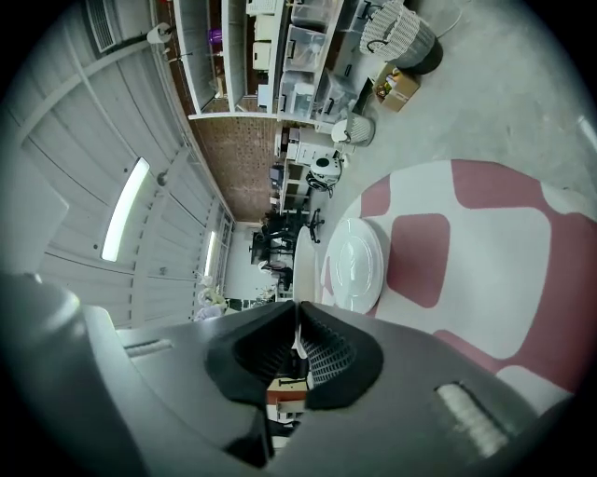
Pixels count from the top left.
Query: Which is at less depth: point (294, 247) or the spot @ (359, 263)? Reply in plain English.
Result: The closer one is the spot @ (359, 263).
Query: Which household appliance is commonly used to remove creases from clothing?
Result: A clothes iron
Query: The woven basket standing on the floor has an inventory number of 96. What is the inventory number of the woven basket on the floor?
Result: Number 96
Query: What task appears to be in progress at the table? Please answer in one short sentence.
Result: The gripper appears to be approaching or handling a white plate on the table.
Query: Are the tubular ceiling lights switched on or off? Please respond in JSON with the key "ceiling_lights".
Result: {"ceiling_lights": "on"}
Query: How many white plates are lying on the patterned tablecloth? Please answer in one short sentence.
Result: There appears to be one white plate on the tablecloth.
